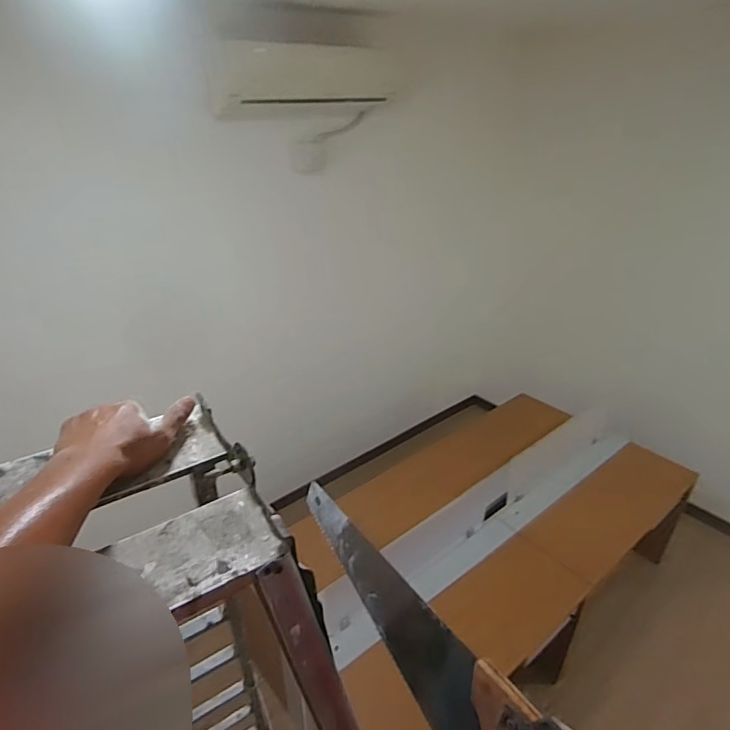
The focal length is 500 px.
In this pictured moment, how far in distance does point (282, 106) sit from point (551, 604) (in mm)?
2551

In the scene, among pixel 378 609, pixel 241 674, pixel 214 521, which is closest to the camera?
pixel 214 521

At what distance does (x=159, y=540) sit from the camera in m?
0.462

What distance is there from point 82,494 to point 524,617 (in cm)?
213.5

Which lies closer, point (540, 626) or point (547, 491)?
point (540, 626)

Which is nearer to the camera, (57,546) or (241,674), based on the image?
(57,546)

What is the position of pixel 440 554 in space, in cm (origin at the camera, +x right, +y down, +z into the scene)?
(35.3, 89.4, 234.0)

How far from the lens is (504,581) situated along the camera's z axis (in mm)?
2202

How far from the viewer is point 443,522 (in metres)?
2.415

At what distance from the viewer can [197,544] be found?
460 mm

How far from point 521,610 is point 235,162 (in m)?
2.529

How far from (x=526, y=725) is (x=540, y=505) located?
236.6 cm

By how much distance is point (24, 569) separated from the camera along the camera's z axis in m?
0.372

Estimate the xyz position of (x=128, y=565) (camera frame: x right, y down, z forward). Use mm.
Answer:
(-208, 177, 431)

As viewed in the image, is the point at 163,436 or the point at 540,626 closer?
the point at 163,436

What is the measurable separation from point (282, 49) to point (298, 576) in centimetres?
241.1

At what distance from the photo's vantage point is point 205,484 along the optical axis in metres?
0.680

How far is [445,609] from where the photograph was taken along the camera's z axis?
220.8 cm

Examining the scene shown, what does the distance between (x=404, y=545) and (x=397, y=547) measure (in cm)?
3.3

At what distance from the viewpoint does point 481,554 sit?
7.550 feet

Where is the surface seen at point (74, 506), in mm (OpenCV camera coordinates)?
(-249, 122, 421)

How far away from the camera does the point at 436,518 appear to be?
243.8 cm

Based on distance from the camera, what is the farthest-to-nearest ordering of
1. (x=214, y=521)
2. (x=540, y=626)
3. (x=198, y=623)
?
(x=540, y=626)
(x=198, y=623)
(x=214, y=521)
